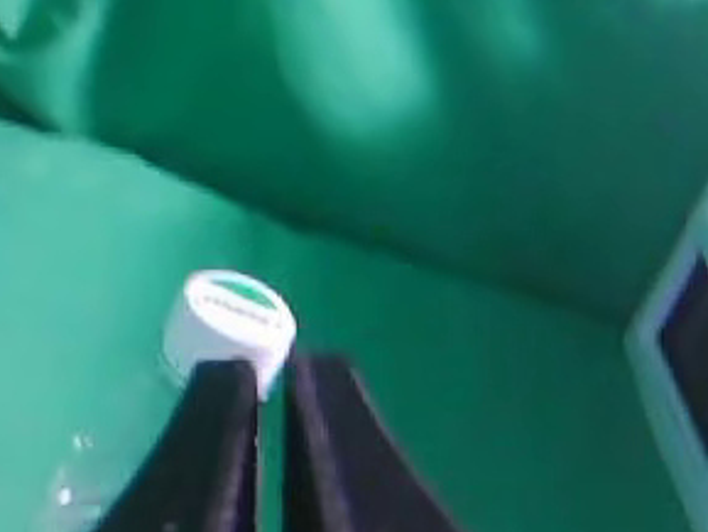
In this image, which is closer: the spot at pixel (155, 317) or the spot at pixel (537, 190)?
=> Looks like the spot at pixel (155, 317).
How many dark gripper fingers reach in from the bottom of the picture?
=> Two dark gripper fingers reach in from the bottom.
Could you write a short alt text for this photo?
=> A blurry close-up of dark gripper fingers near a small round object on a green surface.
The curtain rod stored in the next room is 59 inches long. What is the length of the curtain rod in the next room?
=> 59 inches
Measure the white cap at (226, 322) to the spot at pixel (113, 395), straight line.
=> Close to 29.2 cm.
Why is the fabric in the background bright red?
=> The fabric in the background is actually green, not red.
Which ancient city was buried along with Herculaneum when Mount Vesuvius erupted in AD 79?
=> Pompeii was buried along with Herculaneum by that eruption.
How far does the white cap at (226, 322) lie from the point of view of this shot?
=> Its depth is about 30.2 cm.
